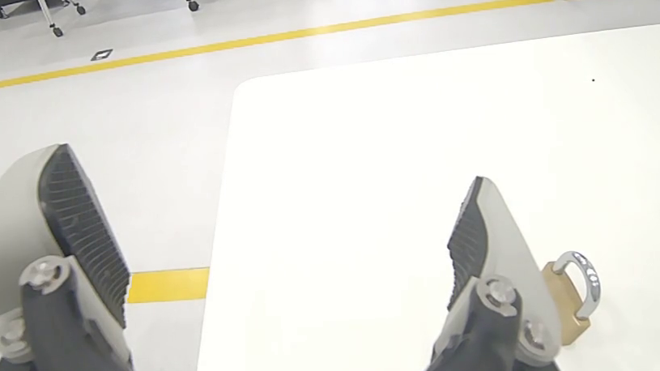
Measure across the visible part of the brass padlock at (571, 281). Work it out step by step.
Physical span ≈ 5.0 cm
Edge pixels: (563, 253), (585, 330)
Span in the image = √((585 - 563)² + (330 - 253)²) = 80 px
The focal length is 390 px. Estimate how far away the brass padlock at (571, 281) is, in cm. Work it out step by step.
Depth = focal length × physical span / span in the image = 390 × 5.0 / 80 = 24.4 cm
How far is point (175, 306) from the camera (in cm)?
105.9
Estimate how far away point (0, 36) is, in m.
2.903
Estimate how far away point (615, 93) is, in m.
0.392
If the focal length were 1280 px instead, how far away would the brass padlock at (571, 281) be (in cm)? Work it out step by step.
Depth = focal length × physical span / span in the image = 1280 × 5.0 / 80 = 80.0 cm
